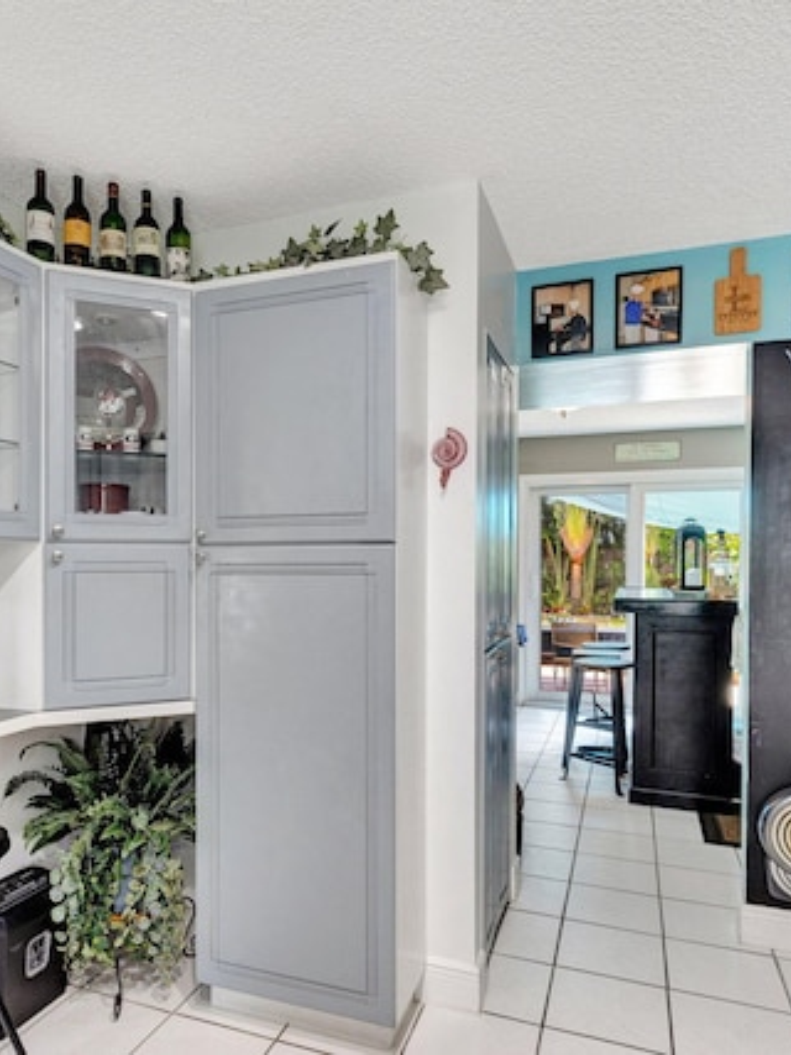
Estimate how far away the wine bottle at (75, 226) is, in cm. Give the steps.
Endpoints: (77, 174), (77, 266)
Real size ~ 29.7 cm
Apparent size = 266 - 174 = 92 px
Focal length ~ 750 px
Depth = focal length * real size / apparent size = 750 * 29.7 / 92 = 242.1 cm
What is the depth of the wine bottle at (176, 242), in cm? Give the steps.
Endpoints: (179, 195), (178, 279)
Real size ~ 28.3 cm
Apparent size = sqrt((179 - 178)**2 + (279 - 195)**2) = 84 px
Depth = focal length * real size / apparent size = 750 * 28.3 / 84 = 252.7 cm
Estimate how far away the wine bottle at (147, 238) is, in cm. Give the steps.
Endpoints: (146, 188), (146, 276)
Real size ~ 29.4 cm
Apparent size = 276 - 188 = 88 px
Depth = focal length * real size / apparent size = 750 * 29.4 / 88 = 250.6 cm
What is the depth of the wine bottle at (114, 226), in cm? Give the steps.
Endpoints: (112, 181), (112, 271)
Real size ~ 29.4 cm
Apparent size = 271 - 181 = 90 px
Depth = focal length * real size / apparent size = 750 * 29.4 / 90 = 245.0 cm
